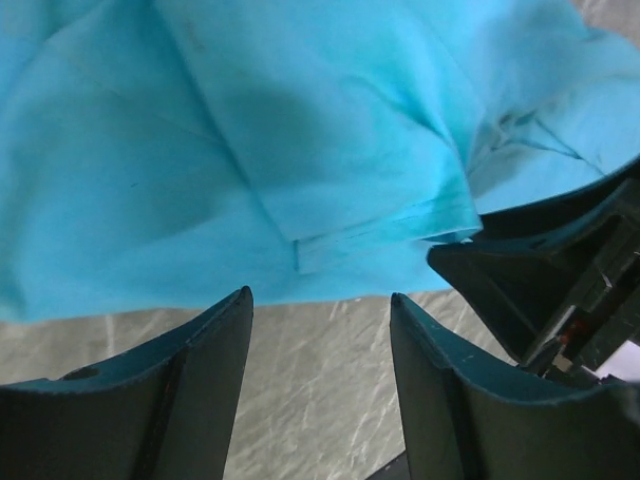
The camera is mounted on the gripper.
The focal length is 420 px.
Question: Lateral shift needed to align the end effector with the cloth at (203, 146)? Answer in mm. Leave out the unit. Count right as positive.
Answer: -47

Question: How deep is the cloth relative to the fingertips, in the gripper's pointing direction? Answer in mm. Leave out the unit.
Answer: 54

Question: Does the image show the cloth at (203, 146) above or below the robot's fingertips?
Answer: above

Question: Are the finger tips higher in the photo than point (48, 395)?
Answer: yes

